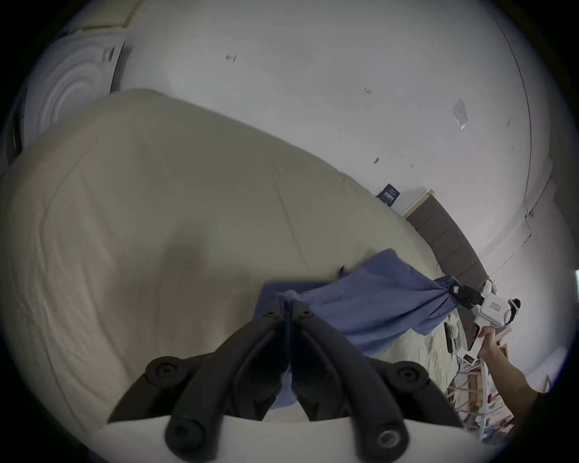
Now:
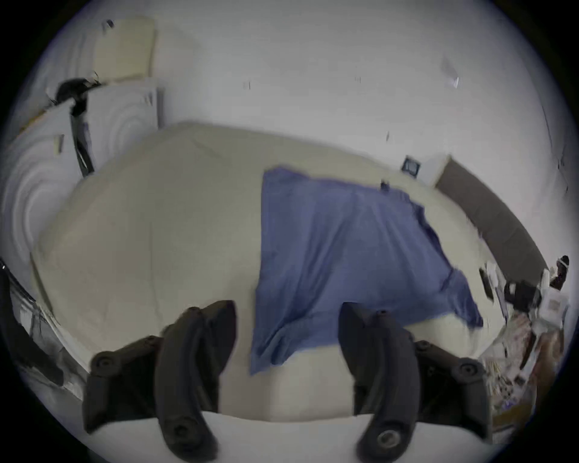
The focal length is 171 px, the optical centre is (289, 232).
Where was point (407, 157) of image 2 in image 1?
[388, 186]
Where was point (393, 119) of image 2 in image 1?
[388, 143]
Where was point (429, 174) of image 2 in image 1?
[404, 205]
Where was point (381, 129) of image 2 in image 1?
[372, 151]
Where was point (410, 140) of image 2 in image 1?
[397, 169]
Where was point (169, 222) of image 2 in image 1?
out of view
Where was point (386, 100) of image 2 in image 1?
[388, 120]
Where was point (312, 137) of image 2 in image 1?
[291, 140]
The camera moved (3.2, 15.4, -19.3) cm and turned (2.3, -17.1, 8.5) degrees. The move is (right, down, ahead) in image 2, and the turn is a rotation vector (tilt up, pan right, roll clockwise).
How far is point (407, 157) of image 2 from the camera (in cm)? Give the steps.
Same point in image 1: (388, 186)
Lens distortion: too large to triangulate
Depth ~ 101.5 cm
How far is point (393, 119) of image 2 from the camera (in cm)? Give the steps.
Same point in image 1: (388, 143)
Lens distortion: too large to triangulate
Depth ~ 84.4 cm
